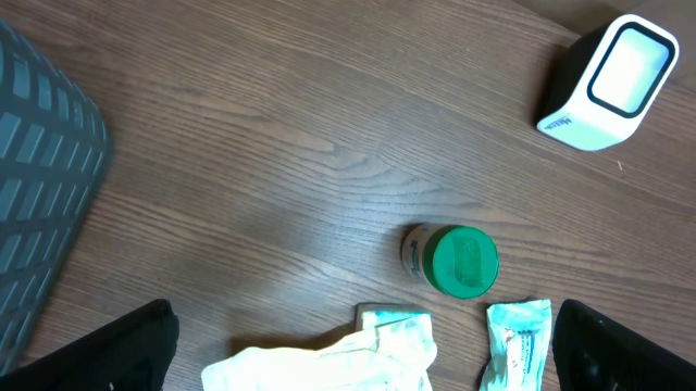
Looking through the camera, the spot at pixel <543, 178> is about seventeen inches away.
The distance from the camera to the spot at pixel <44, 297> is twelve inches.
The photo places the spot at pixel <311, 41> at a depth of fifteen inches.
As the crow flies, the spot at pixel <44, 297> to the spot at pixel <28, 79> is eight inches.
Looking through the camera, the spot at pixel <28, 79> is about seven inches away.
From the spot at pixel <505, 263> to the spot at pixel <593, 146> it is seven inches.
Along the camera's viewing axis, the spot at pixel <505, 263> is sixteen inches out.
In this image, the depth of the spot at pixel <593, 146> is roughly sixteen inches.
